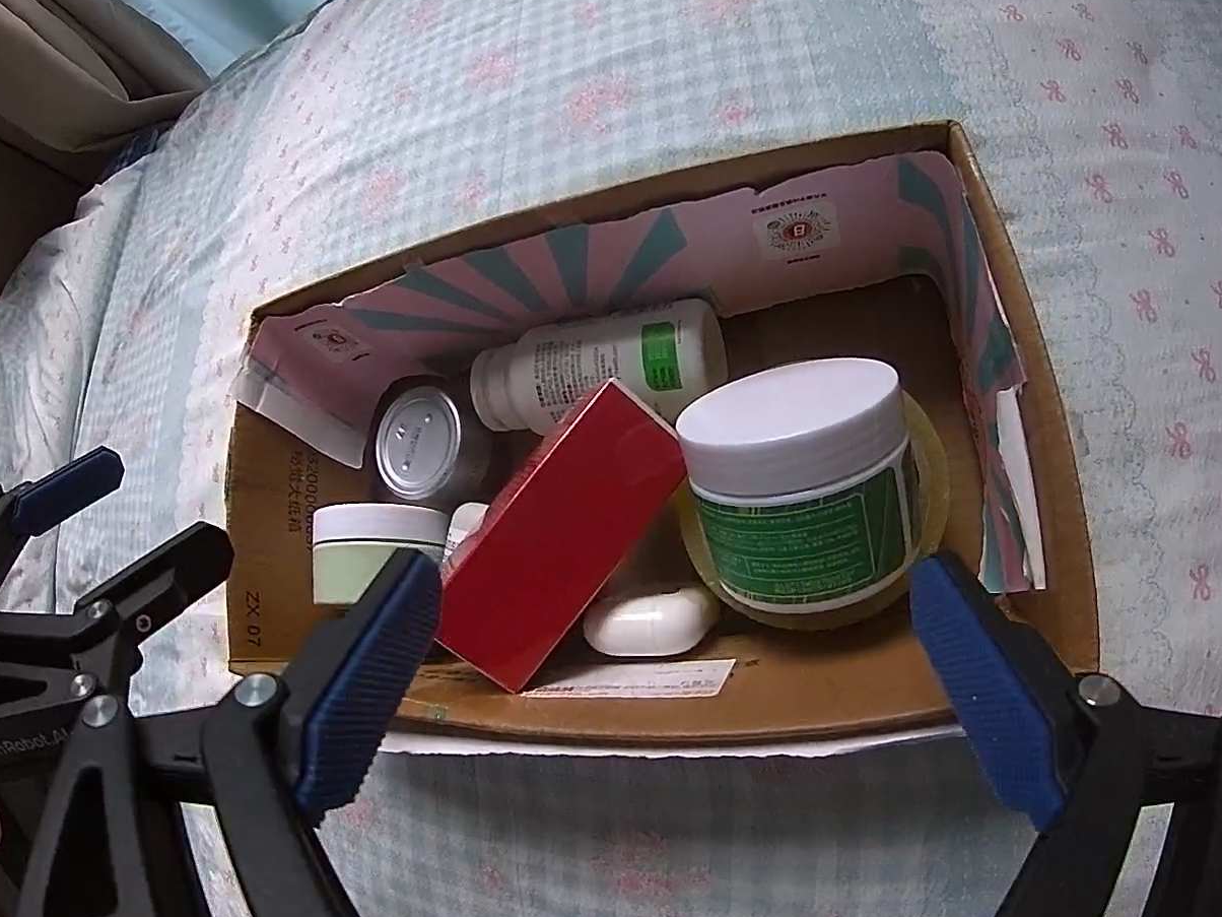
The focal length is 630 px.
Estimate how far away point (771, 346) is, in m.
0.264
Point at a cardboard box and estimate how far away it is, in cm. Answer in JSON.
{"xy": [864, 677], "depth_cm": 15.6}
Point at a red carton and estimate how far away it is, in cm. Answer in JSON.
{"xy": [594, 484], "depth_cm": 19.9}
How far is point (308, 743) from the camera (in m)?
0.065
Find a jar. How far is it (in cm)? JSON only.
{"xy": [802, 471], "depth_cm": 15.9}
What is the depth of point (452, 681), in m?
0.201
